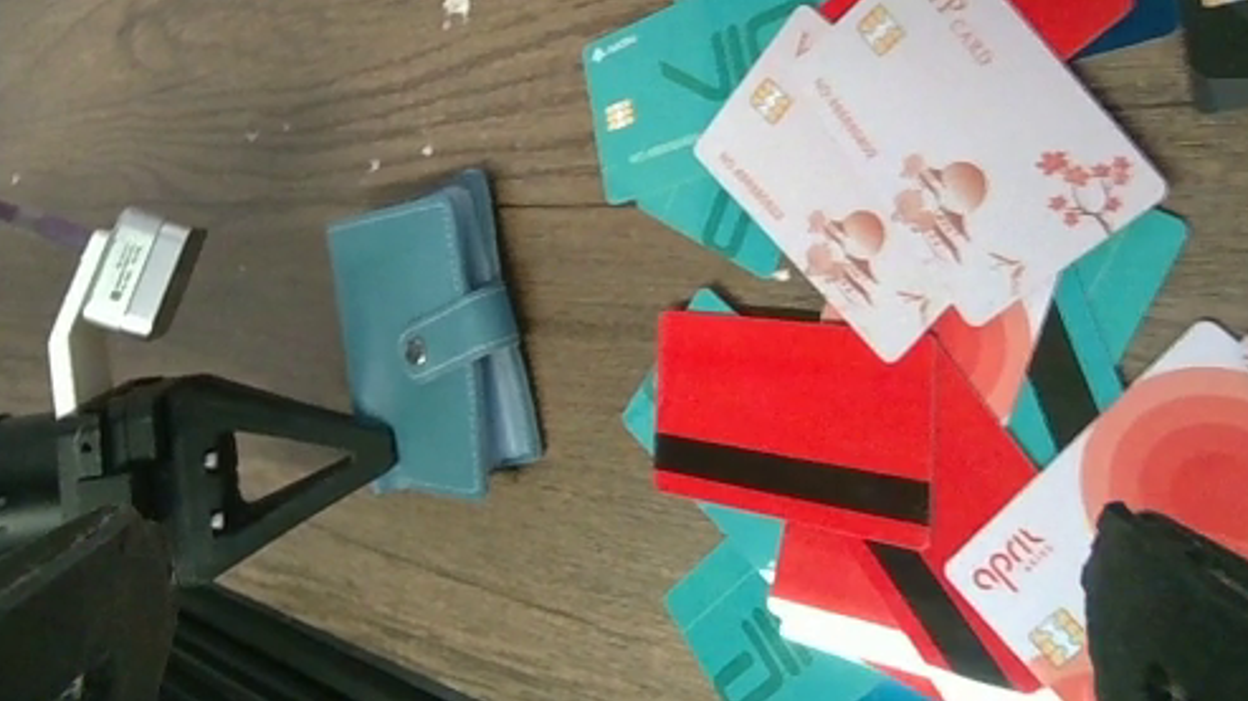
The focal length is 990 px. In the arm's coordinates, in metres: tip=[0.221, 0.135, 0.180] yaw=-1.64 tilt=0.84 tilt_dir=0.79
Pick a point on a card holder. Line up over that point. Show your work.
Card holder: at (424, 299)
Where the gripper would land: (1102, 403)
Error right in the image: about -0.216 m
Error up in the image: about 0.020 m
Image right, in the arm's axes = (cos(yaw), sin(yaw)) = (cos(-1.64), sin(-1.64)) = (-0.069, -0.998)
Image up, in the arm's axes = (-sin(yaw), cos(yaw)) = (0.998, -0.069)
Move = error right * image right + error up * image up = -0.216 * (-0.069, -0.998) + 0.020 * (0.998, -0.069) = (0.035, 0.214) m
Target = tip + move = (0.221, 0.135) + (0.035, 0.214) = (0.256, 0.349) m
Length of the move = sqrt(0.035^2 + 0.214^2) = 0.217 m
Lined up before the move (within 0.02 m)? 0.217 >= 0.02, so no
